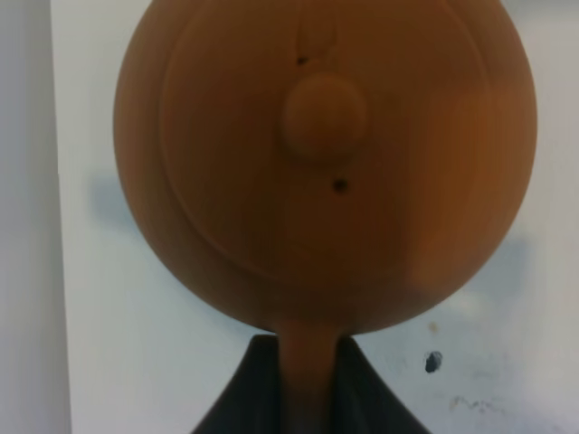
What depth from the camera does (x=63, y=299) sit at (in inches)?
12.40

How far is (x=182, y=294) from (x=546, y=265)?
0.163m

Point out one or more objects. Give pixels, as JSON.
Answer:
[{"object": "loop handle", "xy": [308, 384]}]

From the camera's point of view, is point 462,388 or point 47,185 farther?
point 47,185

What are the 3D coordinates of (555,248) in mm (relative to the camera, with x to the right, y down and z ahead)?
(93, 12, 194)

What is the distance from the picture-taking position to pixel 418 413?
0.230 meters

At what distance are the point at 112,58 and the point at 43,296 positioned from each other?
0.146m

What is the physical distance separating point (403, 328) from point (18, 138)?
0.725ft

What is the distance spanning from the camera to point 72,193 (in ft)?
0.951

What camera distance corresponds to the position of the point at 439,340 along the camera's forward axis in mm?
220

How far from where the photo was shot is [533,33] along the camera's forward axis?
0.183m

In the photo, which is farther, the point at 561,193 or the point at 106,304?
the point at 106,304

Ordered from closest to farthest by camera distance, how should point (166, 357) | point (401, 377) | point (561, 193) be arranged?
point (561, 193) → point (401, 377) → point (166, 357)

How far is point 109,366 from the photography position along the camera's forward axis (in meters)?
0.302

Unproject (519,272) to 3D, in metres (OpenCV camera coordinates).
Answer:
(0.083, 0.021, 0.201)

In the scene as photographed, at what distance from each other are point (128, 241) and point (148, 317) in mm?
40

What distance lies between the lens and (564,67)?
0.595 ft

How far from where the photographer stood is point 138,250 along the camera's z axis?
0.278m
